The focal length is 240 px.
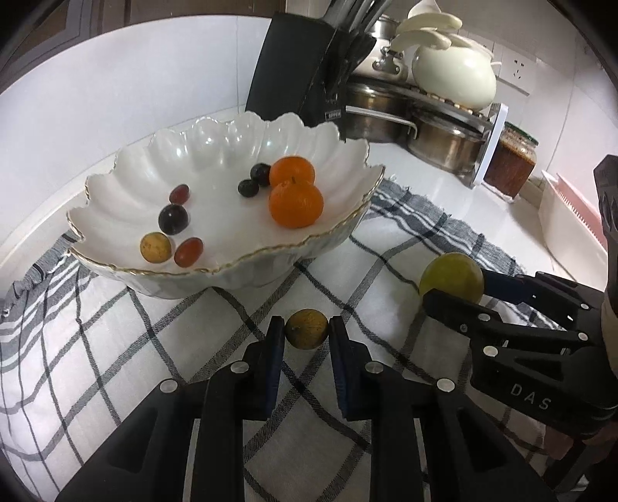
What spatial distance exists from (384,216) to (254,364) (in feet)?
0.686

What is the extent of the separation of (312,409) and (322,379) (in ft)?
0.064

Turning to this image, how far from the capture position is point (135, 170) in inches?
8.15

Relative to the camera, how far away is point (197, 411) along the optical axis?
0.202 feet

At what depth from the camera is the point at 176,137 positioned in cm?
24.3

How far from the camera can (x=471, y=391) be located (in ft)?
0.392

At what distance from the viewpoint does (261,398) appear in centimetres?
6.6

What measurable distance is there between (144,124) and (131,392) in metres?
0.335

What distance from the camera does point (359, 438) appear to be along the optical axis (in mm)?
105

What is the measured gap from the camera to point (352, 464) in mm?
94

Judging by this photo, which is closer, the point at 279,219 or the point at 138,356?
the point at 138,356

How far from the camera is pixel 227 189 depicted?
0.246 metres

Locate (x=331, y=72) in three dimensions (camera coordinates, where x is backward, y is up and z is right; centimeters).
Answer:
(-22.8, 24.0, 3.3)

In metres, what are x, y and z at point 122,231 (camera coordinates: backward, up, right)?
(-0.171, 0.028, -0.171)

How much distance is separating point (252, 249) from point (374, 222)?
12.6cm

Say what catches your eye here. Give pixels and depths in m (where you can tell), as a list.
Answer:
- pink-and-white tray (572, 220)
- small yellow fruit (155, 247): 0.157 m
- white scalloped bowl (216, 139): 0.269 m
- small brown-yellow fruit (307, 329): 0.116 m
- checked cloth (97, 348)

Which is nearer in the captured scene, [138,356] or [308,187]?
[138,356]

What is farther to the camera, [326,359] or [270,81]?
[270,81]
